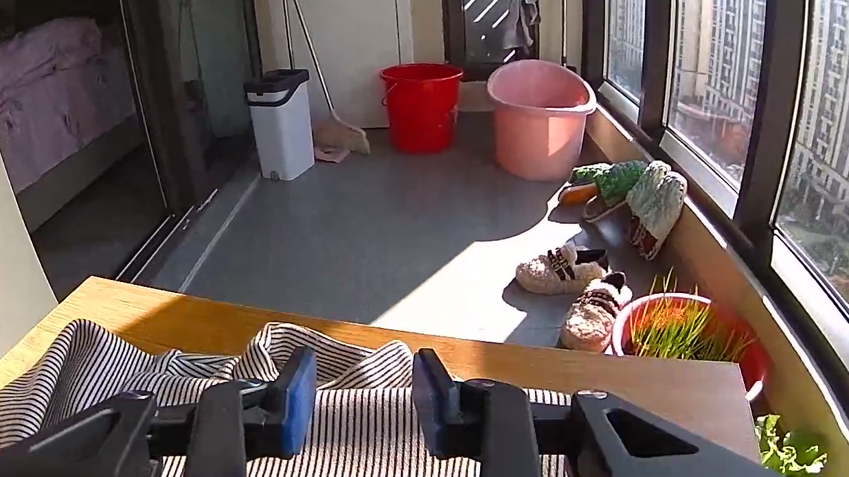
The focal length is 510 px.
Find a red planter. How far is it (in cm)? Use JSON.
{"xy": [692, 331], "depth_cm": 87.1}
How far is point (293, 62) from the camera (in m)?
2.189
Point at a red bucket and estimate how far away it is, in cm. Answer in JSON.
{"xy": [421, 104], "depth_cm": 199.6}
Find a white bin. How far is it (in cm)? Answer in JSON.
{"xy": [280, 121], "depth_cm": 185.9}
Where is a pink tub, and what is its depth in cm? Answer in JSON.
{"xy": [538, 118], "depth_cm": 169.1}
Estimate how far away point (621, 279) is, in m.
1.116
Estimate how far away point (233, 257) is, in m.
1.544
